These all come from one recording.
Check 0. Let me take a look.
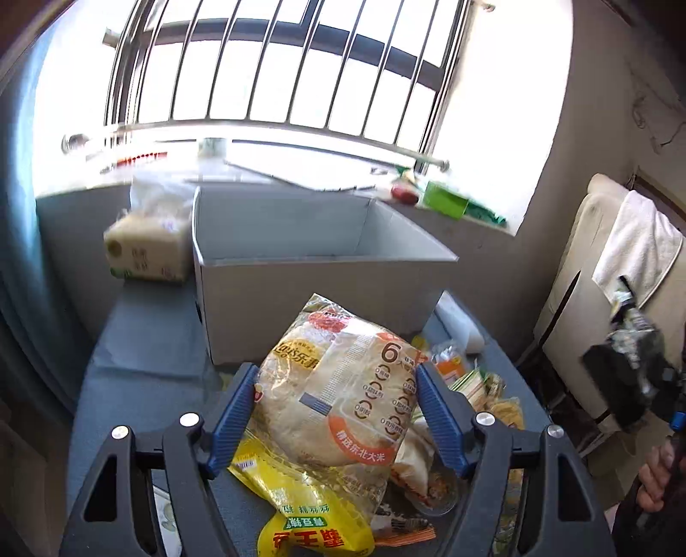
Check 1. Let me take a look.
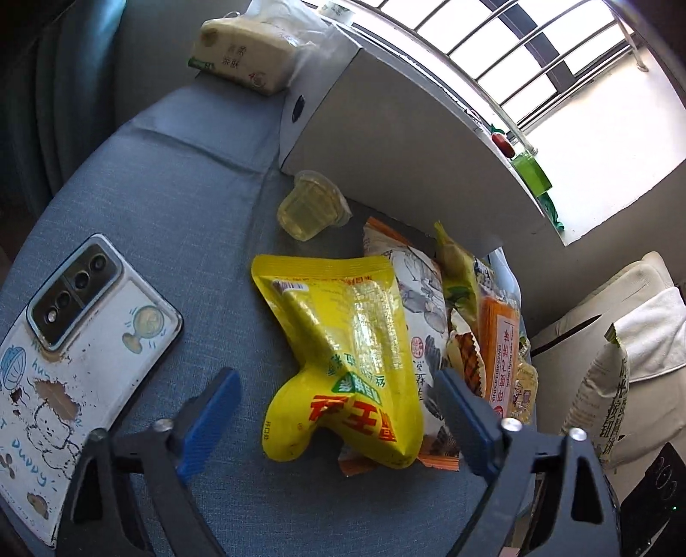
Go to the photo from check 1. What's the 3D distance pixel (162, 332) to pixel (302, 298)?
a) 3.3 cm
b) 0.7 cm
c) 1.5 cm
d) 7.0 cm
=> d) 7.0 cm
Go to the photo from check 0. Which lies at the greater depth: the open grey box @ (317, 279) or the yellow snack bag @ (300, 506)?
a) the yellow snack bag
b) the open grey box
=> b) the open grey box
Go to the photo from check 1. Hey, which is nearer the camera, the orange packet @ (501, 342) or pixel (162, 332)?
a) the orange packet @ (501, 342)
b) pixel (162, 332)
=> b) pixel (162, 332)
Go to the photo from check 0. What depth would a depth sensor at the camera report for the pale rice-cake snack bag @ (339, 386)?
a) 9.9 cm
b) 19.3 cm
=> a) 9.9 cm
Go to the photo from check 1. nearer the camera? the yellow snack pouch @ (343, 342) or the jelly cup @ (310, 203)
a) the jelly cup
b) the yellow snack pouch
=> b) the yellow snack pouch
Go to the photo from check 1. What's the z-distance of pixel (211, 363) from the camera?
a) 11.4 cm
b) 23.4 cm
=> a) 11.4 cm
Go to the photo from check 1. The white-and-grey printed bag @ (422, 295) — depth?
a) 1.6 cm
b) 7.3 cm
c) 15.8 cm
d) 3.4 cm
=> c) 15.8 cm
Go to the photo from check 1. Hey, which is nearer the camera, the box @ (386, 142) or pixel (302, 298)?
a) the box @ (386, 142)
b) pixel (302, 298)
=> b) pixel (302, 298)
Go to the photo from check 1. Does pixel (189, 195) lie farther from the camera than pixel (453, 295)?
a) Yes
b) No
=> b) No
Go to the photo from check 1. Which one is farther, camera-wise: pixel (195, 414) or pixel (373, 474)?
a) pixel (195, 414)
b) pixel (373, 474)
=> b) pixel (373, 474)
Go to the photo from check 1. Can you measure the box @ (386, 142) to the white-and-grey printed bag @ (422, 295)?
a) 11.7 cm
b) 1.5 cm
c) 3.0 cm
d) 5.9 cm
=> a) 11.7 cm
